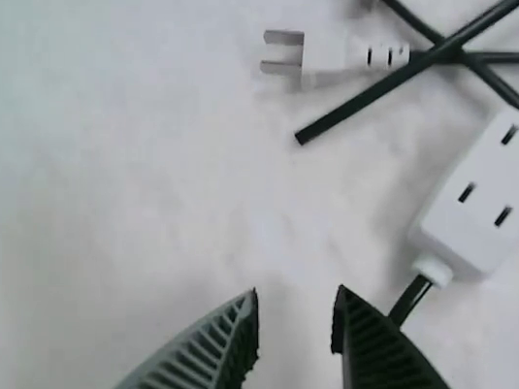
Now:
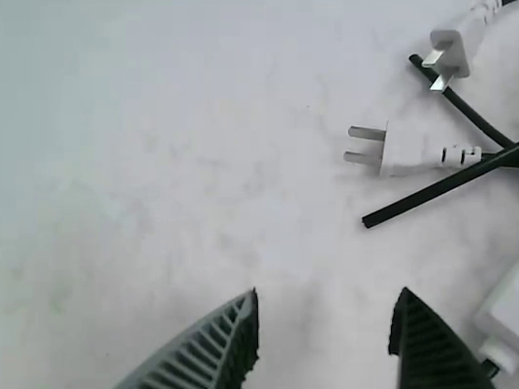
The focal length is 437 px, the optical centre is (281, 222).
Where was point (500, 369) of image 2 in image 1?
[432, 283]
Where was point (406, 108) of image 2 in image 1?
[326, 1]
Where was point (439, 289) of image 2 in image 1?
[371, 206]
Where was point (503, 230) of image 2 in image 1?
[436, 136]
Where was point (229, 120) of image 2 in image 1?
[127, 34]
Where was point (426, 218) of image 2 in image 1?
[355, 131]
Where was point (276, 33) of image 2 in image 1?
out of view
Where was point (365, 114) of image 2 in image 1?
[283, 16]
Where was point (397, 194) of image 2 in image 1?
[323, 106]
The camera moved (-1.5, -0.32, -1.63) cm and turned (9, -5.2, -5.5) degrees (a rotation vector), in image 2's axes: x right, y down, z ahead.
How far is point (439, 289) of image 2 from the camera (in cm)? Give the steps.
In image 1: (371, 206)
Lens distortion: small
With the camera's turn undone = (371, 206) rotated by (-9, 5.2, 5.5) degrees = (412, 286)
Shift in x = 412 − 439 = -27 px
Pixels from centre = 412 − 281 = 131 px
Depth = (focal length × move right − pixels from centre × move ahead) / shift = (437 × (-1.5) − 131 × (-1.63)) / (-27) = (-655.5 − (-213.53)) / (-27) = -441.97 / (-27) = 16.4 cm
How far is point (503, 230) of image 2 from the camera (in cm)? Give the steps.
In image 1: (436, 136)
Lens distortion: small
With the camera's turn undone = (436, 136) rotated by (-9, 5.2, 5.5) degrees = (484, 221)
Shift in x = 484 − 503 = -19 px
Pixels from centre = 484 − 281 = 203 px
Depth = (focal length × move right − pixels from centre × move ahead) / shift = (437 × (-1.5) − 203 × (-1.63)) / (-19) = (-655.5 − (-330.89)) / (-19) = -324.61 / (-19) = 17.1 cm
